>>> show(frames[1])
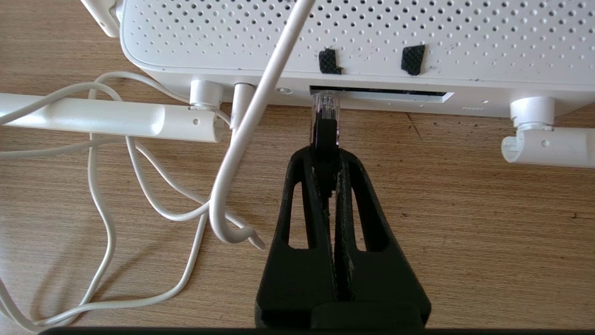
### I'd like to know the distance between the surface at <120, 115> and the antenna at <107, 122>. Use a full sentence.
Measured point to point, the surface at <120, 115> and the antenna at <107, 122> are 7 mm apart.

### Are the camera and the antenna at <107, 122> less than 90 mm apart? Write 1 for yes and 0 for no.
0

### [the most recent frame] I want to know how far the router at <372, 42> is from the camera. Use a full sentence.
As far as I can tell, the router at <372, 42> is 124 mm from the camera.

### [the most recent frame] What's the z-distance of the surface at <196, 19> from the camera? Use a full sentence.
The surface at <196, 19> appears at a camera distance of 132 mm.

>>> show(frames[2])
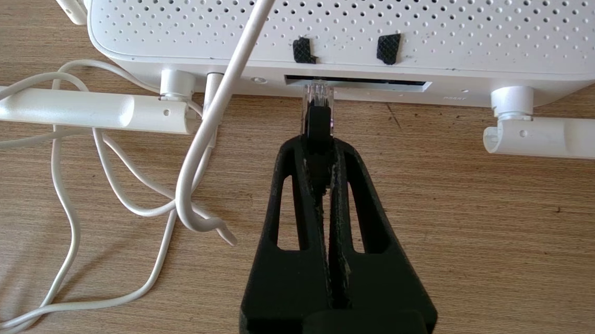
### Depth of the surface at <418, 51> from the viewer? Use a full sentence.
In camera coordinates, the surface at <418, 51> has a depth of 135 mm.

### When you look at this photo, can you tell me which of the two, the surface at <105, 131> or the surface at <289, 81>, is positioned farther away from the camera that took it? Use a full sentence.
Of the surface at <105, 131> and the surface at <289, 81>, the more distant from the viewpoint is the surface at <105, 131>.

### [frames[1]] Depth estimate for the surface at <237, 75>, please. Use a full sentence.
The distance from the camera to the surface at <237, 75> is 130 mm.

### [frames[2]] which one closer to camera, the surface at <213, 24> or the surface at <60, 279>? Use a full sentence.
Looking at the surface at <213, 24> and the surface at <60, 279>, the camera sits closer to the surface at <213, 24>.

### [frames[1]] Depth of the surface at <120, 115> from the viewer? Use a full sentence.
The camera sees the surface at <120, 115> at a depth of 142 mm.

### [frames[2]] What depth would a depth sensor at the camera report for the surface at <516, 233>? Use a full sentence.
The camera sees the surface at <516, 233> at a depth of 149 mm.

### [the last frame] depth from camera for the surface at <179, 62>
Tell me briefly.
The depth of the surface at <179, 62> is 141 mm.

